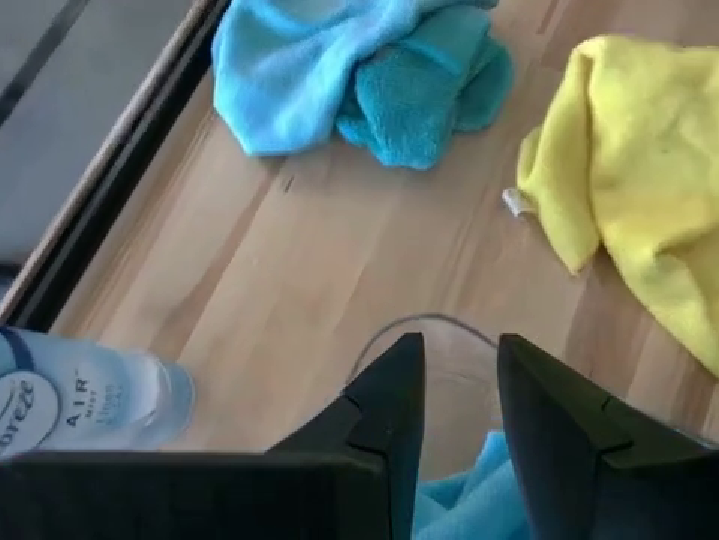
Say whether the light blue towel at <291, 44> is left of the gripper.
yes
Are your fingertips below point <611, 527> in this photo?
No.
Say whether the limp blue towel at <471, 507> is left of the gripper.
no
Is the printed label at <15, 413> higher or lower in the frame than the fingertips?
In the frame, the printed label at <15, 413> appears lower than the fingertips.
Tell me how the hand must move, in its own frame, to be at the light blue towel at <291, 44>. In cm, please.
Move 10 centimetres to the left, 9 centimetres up and 26 centimetres forward.
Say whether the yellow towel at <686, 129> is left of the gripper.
no
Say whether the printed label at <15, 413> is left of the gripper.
yes
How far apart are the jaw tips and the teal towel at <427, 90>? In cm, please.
I'd put it at 22 centimetres.
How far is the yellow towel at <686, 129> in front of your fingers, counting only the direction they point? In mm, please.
It's 199 millimetres.
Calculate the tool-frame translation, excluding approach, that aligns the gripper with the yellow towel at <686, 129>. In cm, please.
The sideways and vertical offset from the gripper's axis to the yellow towel at <686, 129> is 14 centimetres to the right and 4 centimetres up.
